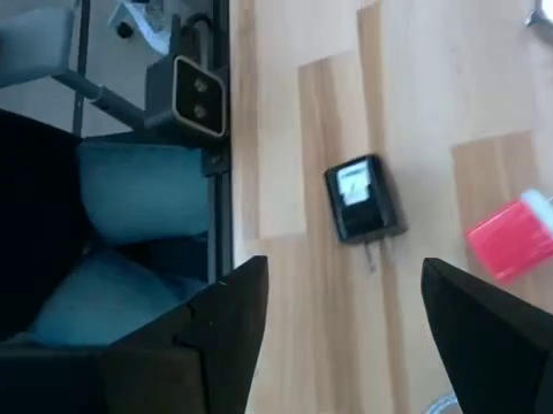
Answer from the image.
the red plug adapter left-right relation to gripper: right
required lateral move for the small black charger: right
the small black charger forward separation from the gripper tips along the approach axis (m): 0.075
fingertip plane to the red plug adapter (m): 0.043
